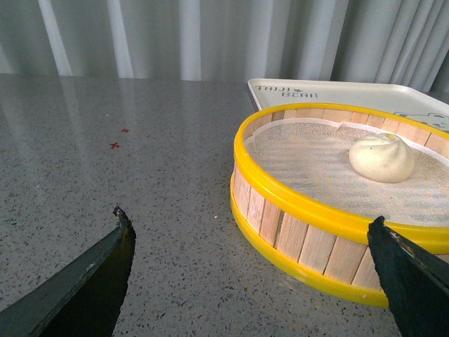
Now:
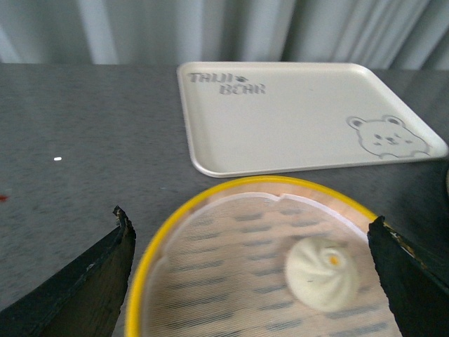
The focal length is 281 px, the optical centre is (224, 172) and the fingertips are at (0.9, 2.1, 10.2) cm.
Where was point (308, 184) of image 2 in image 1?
[362, 110]
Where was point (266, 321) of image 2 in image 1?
[337, 182]
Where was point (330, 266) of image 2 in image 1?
[387, 139]
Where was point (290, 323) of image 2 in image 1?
[357, 184]
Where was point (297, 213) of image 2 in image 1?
[355, 137]
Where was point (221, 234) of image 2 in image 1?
[293, 143]
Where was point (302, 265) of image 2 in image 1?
[362, 143]
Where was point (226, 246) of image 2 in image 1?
[298, 149]
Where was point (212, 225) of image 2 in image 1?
[286, 138]
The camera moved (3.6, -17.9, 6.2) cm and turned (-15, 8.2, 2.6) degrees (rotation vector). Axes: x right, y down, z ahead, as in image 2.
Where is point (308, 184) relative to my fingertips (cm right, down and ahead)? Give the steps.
Same point in image 1: (362, 110)
Lens distortion: small
Without the rotation = (362, 110) rotated by (15, -8.2, -2.6) degrees = (321, 27)
Parallax in y = 27 - 184 = -157 px
Pixels from centre = 27 - 172 = -145 px
Depth = (focal length * move down - pixels from centre * move ahead) / parallax = (281 * (-17.9) - (-145) * 6.2) / (-157) = (-5029.9 - (-899)) / (-157) = -4130.9 / (-157) = 26.3 cm
Right of the camera = (x - centre x) * depth / focal length = (308 - 224) * 26.3 / 281 = 7.9 cm
Down from the camera = (y - centre y) * depth / focal length = (184 - 172) * 26.3 / 281 = 1.1 cm
From the fingertips = (right, down, depth) - fingertips = (7.9, 1.1, 26.3) - (0.9, 2.1, 10.2) = (7.0, -1.0, 16.1) cm
Between the fingers? no
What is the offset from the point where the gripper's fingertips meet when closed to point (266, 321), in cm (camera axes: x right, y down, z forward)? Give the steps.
Same point in image 1: (337, 182)
Lens distortion: small
Without the rotation = (337, 182) rotated by (15, -8.2, -2.6) degrees = (293, 104)
Parallax in y = 104 - 321 = -217 px
Pixels from centre = 104 - 172 = -68 px
Depth = (focal length * move down - pixels from centre * move ahead) / parallax = (281 * (-17.9) - (-68) * 6.2) / (-217) = (-5029.9 - (-421.6)) / (-217) = -4608.3 / (-217) = 21.2 cm
Right of the camera = (x - centre x) * depth / focal length = (266 - 224) * 21.2 / 281 = 3.2 cm
Down from the camera = (y - centre y) * depth / focal length = (321 - 172) * 21.2 / 281 = 11.2 cm
From the fingertips = (right, down, depth) - fingertips = (3.2, 11.2, 21.2) - (0.9, 2.1, 10.2) = (2.3, 9.1, 11.0) cm
Between the fingers? no
